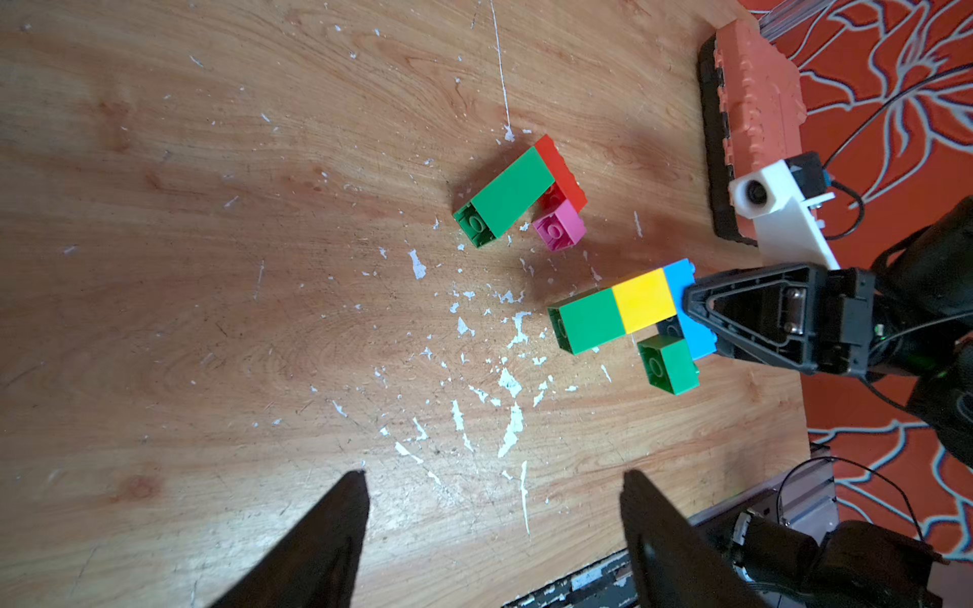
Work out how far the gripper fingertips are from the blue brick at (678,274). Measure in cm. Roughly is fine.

20 cm

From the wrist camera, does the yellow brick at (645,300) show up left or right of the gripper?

right

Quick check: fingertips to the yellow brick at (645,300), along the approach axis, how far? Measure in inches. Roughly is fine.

6 in

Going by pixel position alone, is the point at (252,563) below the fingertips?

yes

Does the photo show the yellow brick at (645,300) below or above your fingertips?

above

